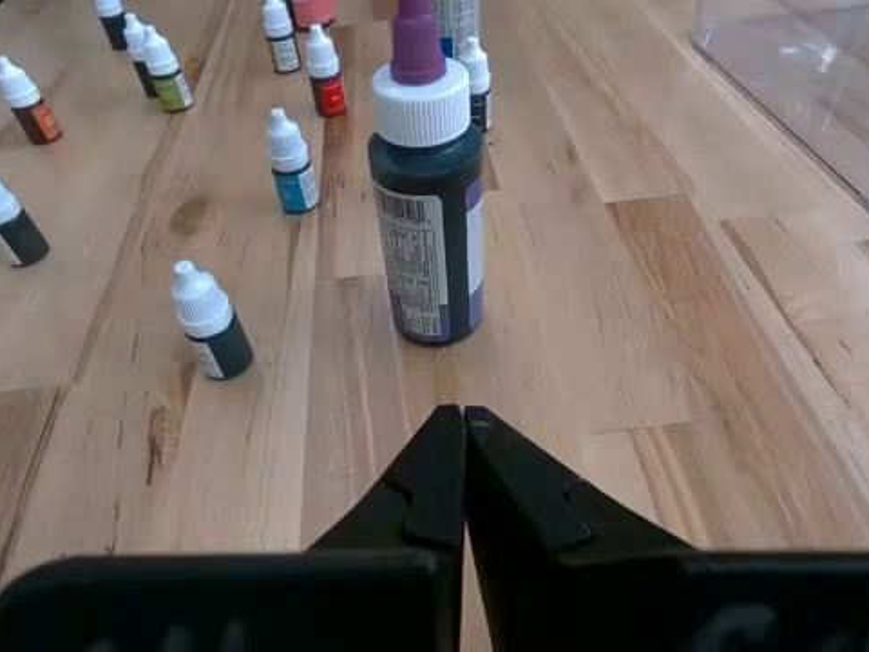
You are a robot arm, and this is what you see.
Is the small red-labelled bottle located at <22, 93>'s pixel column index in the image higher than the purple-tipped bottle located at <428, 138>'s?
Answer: no
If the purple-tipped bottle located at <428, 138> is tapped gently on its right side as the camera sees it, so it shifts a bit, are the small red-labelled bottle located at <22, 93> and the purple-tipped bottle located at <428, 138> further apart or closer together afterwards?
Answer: closer together
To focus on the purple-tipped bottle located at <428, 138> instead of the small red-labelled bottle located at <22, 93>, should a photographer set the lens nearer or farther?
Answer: nearer
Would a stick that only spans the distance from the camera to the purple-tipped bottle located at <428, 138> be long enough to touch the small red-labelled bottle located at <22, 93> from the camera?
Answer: no
